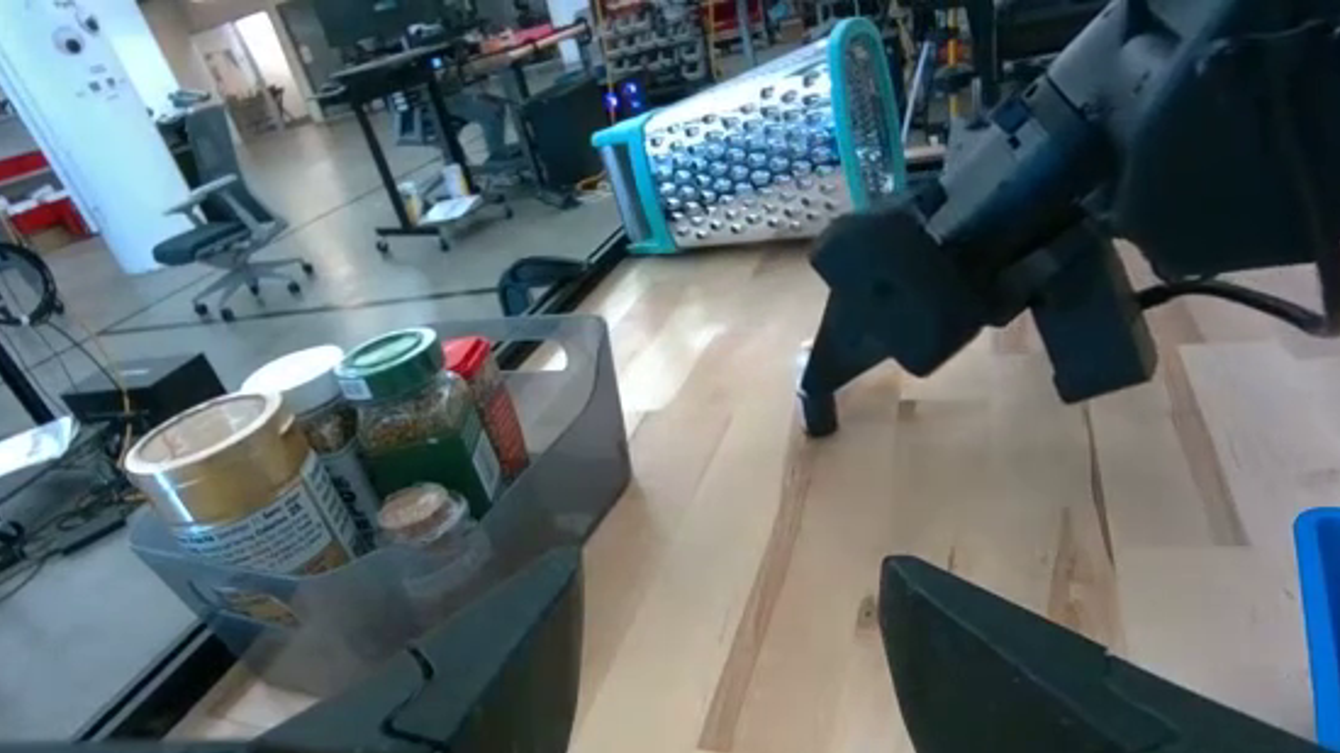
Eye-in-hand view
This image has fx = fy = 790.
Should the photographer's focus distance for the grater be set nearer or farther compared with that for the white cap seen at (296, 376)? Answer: farther
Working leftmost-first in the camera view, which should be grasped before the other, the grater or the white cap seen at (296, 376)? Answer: the white cap
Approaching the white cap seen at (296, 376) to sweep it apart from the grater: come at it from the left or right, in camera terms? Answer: right
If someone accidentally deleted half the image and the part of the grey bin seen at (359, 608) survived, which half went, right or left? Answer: right
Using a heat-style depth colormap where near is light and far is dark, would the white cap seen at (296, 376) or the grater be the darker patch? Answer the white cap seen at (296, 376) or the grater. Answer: the grater
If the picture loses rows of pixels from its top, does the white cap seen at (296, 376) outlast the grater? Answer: yes
